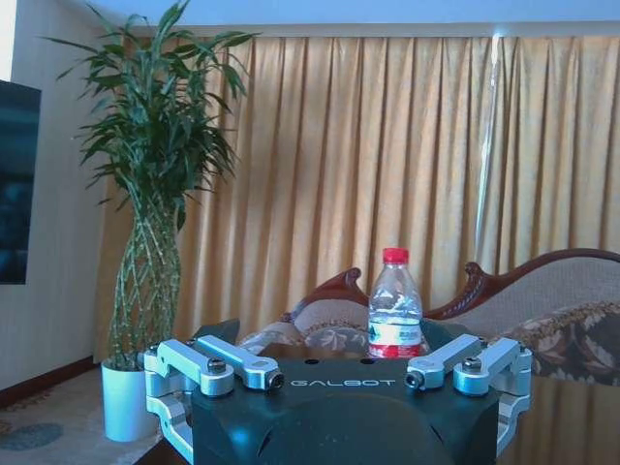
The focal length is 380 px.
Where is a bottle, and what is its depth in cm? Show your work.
Pixel: (396, 314)
Edge pixels: (369, 304), (420, 304)
Size in the image = 420 − 369 = 51 px
True size ≈ 6.3 cm
Depth = focal length × true size ÷ size in the image = 380 × 6.3 ÷ 51 = 46.9 cm
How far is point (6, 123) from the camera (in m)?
1.741
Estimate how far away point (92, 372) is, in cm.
256.2
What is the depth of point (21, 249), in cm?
179.8
